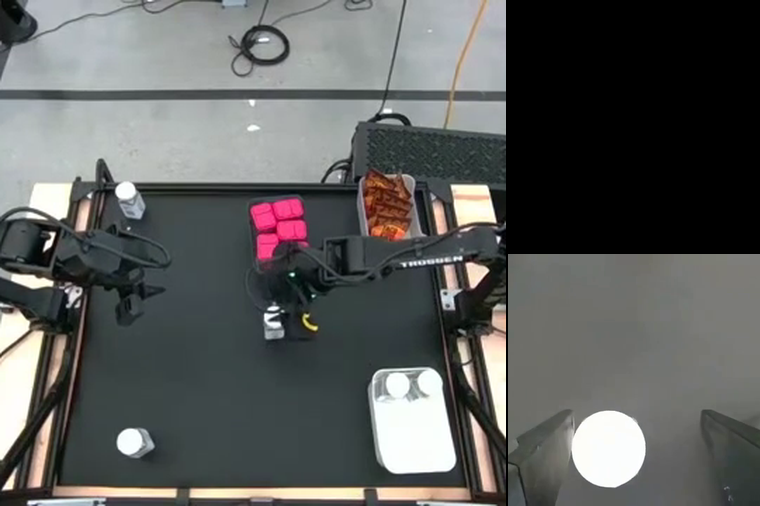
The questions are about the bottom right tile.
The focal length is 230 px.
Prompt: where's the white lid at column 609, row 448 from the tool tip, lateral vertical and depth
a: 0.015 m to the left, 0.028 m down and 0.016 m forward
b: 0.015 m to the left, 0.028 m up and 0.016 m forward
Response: a: 0.015 m to the left, 0.028 m down and 0.016 m forward

